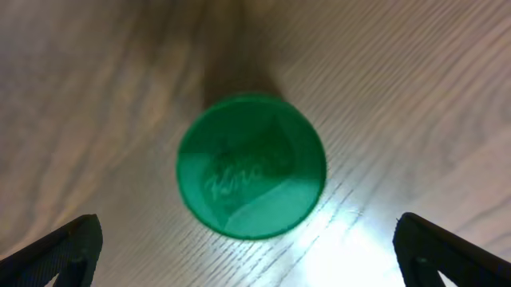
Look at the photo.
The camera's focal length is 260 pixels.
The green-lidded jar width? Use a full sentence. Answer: The physical width of the green-lidded jar comes out to 64 mm.
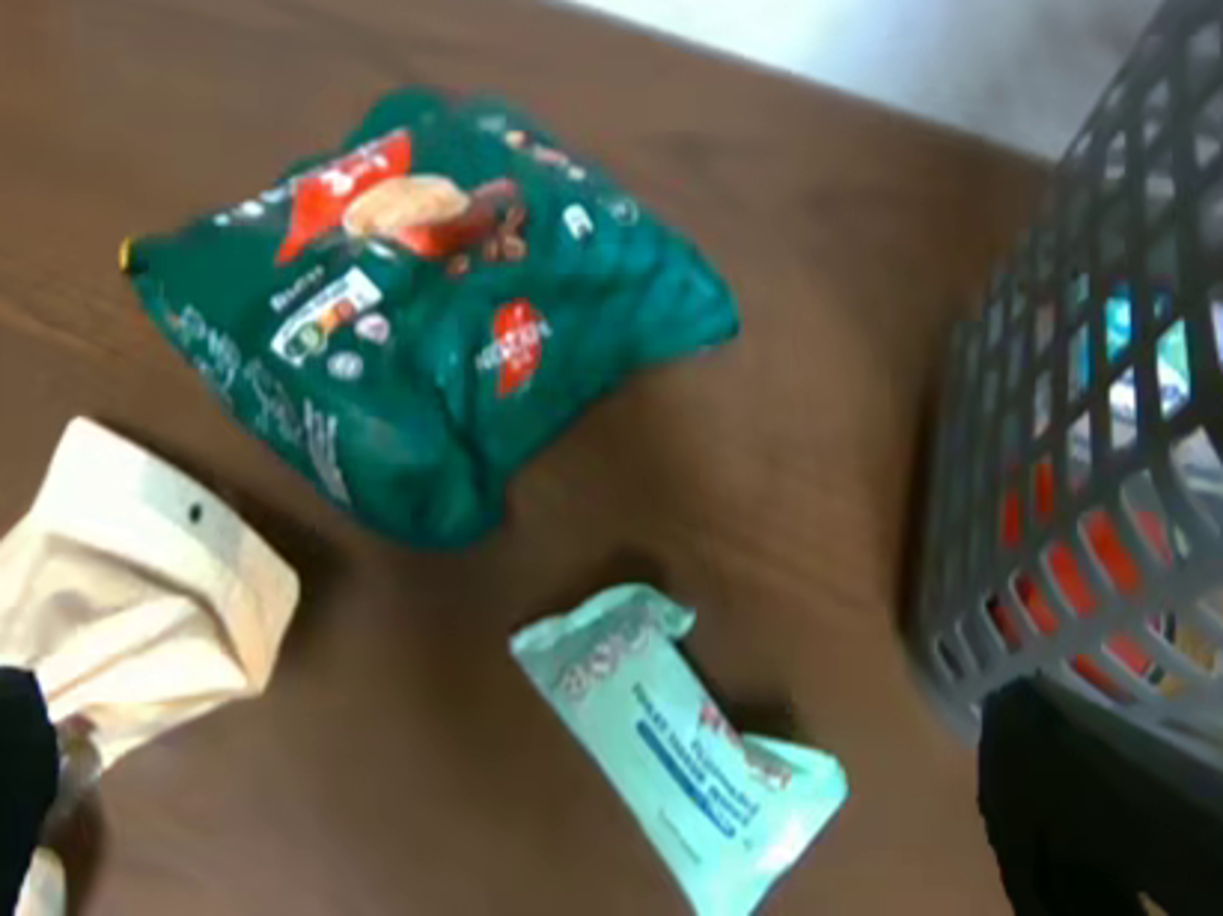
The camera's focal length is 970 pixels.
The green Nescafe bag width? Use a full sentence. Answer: The physical width of the green Nescafe bag comes out to 187 mm.
